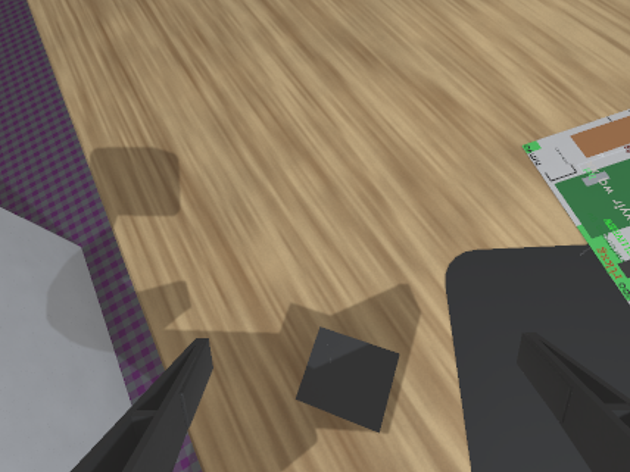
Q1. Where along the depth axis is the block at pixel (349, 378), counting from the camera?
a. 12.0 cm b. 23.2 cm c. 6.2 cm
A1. a. 12.0 cm

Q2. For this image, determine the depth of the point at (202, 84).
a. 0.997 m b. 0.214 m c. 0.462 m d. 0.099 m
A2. b. 0.214 m

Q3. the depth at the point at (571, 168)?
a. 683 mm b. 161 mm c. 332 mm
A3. b. 161 mm

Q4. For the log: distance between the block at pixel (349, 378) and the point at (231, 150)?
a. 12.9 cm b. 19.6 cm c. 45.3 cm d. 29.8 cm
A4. a. 12.9 cm

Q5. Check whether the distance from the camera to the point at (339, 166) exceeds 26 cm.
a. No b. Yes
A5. a. No

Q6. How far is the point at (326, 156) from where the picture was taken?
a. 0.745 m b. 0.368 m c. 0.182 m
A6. c. 0.182 m

